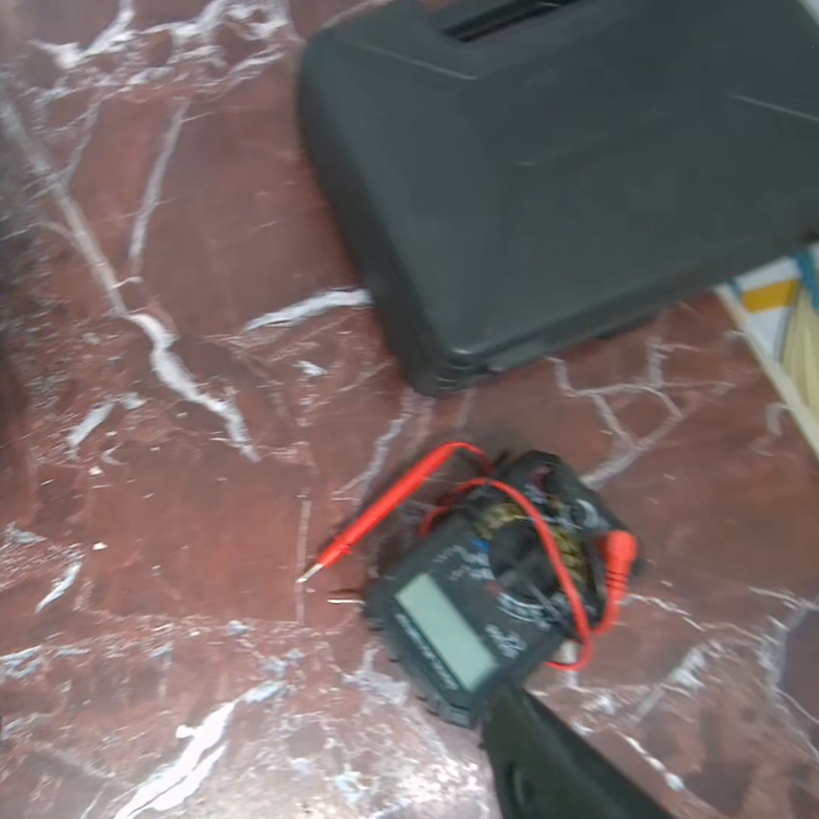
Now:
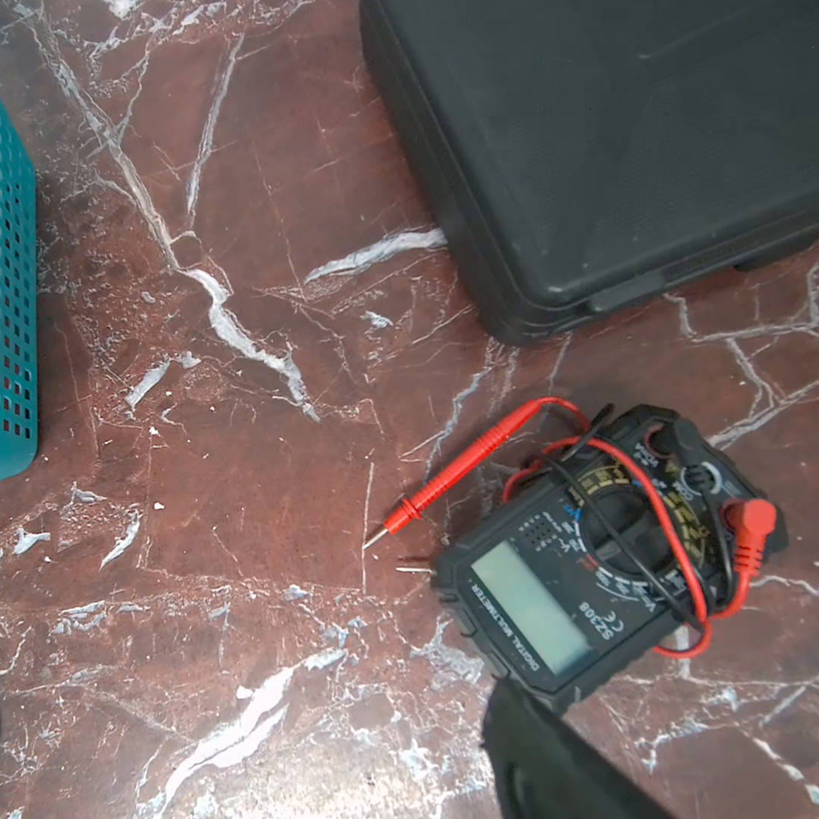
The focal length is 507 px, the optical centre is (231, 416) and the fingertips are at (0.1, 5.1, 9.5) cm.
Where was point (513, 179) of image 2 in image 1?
[428, 256]
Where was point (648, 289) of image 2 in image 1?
[535, 353]
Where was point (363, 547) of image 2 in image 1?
[299, 581]
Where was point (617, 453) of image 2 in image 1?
[513, 493]
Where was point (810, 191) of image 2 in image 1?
[655, 281]
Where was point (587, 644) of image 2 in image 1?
[494, 662]
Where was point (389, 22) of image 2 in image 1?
[322, 109]
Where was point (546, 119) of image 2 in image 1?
[453, 207]
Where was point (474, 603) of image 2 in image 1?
[400, 631]
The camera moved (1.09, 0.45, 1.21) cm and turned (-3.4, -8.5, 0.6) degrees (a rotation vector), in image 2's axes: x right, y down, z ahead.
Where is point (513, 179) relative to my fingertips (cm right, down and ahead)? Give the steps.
In image 1: (428, 256)
Lens distortion: small, but non-square pixels can throw off triangulation
Depth ≈ 20.1 cm
Right of the camera ≈ 11.2 cm
Down from the camera ≈ -8.8 cm
Offset = (right, down, depth) − fingertips = (11.2, -8.8, 20.1) − (0.1, 5.1, 9.5) = (11.1, -13.9, 10.6) cm
Would closing now pinch that exact spot? no
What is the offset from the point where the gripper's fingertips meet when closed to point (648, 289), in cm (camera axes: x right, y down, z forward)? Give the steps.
In image 1: (535, 353)
Lens distortion: small, but non-square pixels can throw off triangulation
Depth ≈ 19.4 cm
Right of the camera ≈ 16.0 cm
Down from the camera ≈ -4.5 cm
Offset = (right, down, depth) − fingertips = (16.0, -4.5, 19.4) − (0.1, 5.1, 9.5) = (15.9, -9.6, 9.9) cm
Would closing now pinch that exact spot? no
